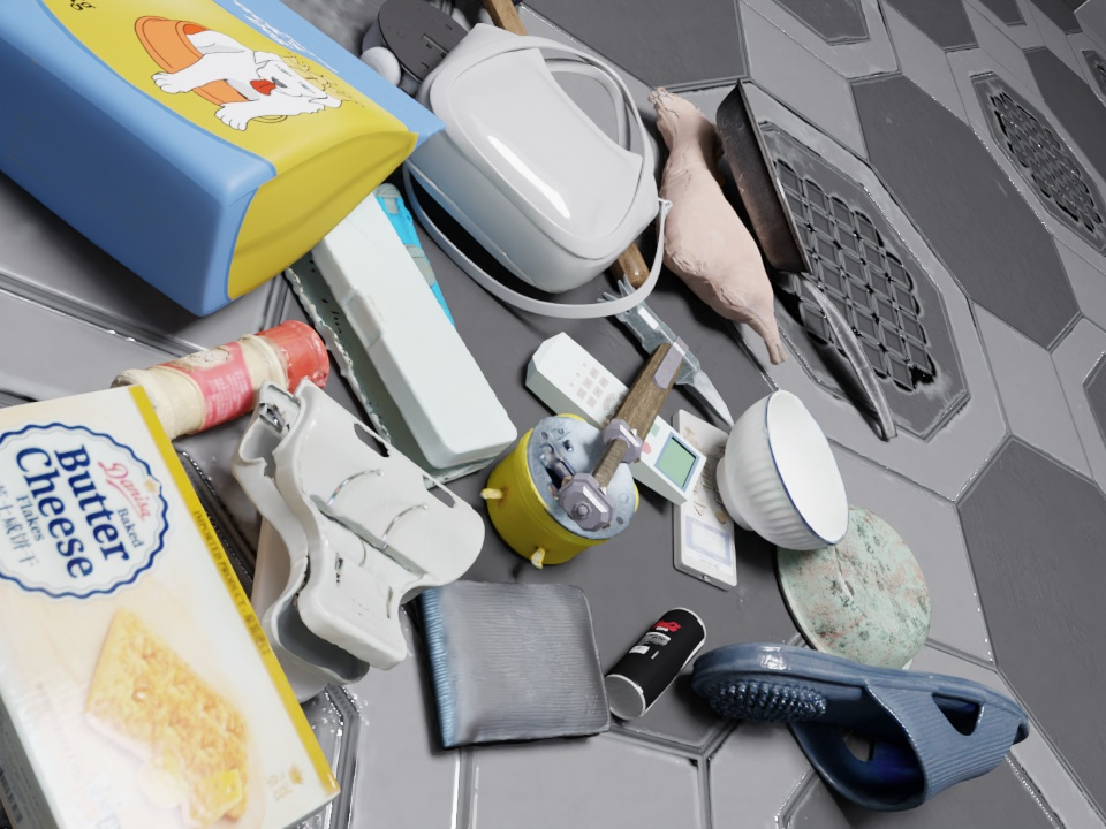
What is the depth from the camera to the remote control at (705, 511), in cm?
76.8
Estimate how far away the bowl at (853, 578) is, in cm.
81.7
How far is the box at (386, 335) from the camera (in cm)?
63.5
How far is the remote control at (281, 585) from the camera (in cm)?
53.3
